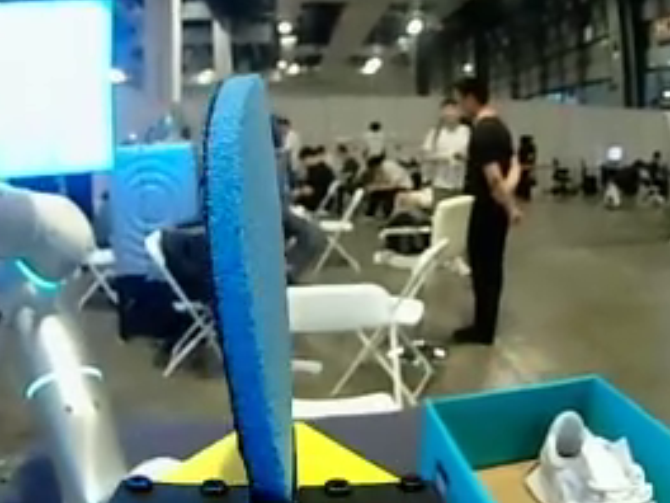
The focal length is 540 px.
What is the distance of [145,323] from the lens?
335.0 centimetres

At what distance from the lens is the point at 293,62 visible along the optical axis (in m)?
6.43

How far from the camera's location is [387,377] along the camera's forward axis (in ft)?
9.33

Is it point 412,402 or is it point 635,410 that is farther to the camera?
point 412,402

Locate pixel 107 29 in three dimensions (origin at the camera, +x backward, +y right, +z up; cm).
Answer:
(-166.4, -79.8, 79.5)

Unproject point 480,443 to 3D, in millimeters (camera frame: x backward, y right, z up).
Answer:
(-764, 228, -293)

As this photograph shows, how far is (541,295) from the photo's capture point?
413.3 cm

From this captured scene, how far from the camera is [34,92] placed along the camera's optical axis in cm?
159.6

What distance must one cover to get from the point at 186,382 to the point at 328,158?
4.05 m

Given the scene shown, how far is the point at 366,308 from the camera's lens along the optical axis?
5.892ft

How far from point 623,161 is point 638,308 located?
3.60 meters

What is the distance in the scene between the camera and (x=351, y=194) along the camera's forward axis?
611.1cm

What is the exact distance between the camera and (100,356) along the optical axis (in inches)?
121.61

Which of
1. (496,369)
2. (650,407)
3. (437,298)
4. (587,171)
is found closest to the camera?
(650,407)

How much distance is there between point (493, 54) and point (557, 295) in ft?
13.79

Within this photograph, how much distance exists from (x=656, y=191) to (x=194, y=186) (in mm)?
5979

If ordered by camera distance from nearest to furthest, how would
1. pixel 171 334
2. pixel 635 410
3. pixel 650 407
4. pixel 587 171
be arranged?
pixel 635 410, pixel 650 407, pixel 171 334, pixel 587 171

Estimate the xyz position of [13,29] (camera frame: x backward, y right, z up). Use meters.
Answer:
(-1.505, -1.109, 0.779)

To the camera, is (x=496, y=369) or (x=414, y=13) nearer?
(x=496, y=369)

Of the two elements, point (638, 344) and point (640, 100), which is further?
point (640, 100)

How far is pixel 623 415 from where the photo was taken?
2.207 feet

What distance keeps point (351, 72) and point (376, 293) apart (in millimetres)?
5413

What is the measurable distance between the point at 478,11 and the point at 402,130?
214.8cm
